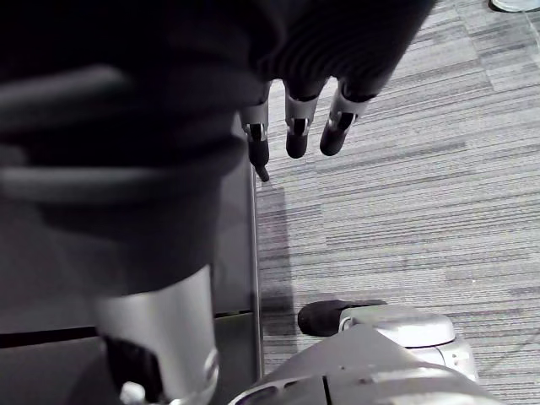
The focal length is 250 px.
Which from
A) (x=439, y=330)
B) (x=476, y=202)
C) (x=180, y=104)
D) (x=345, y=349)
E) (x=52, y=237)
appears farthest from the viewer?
(x=476, y=202)

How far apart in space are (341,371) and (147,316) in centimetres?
11.4

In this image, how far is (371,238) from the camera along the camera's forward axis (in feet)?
1.90

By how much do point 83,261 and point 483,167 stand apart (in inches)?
28.64

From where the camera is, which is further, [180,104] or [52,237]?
[52,237]

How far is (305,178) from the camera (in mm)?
664

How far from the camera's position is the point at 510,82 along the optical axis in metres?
0.59

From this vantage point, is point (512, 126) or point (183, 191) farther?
point (512, 126)

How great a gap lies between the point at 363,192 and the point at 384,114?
0.725 feet

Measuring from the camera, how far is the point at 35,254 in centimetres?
12.2

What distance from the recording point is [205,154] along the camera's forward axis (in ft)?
0.25

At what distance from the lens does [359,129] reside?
66.6cm

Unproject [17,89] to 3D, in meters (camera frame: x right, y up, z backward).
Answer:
(-0.067, 0.033, -0.068)

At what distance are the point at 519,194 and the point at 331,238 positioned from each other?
390mm

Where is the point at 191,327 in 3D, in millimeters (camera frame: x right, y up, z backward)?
(-26, -42, -92)

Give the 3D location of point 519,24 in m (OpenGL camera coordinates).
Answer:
(0.638, 0.474, -0.624)

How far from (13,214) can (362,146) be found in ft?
2.18

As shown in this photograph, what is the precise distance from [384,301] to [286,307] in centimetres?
20.6

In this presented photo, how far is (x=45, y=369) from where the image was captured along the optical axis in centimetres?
11.3

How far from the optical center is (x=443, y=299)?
1.685 ft

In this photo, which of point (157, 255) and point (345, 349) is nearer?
point (157, 255)

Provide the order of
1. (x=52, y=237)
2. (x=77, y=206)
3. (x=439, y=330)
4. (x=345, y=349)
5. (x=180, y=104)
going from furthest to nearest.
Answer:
(x=439, y=330) → (x=345, y=349) → (x=52, y=237) → (x=77, y=206) → (x=180, y=104)

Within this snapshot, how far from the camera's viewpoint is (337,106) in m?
0.15
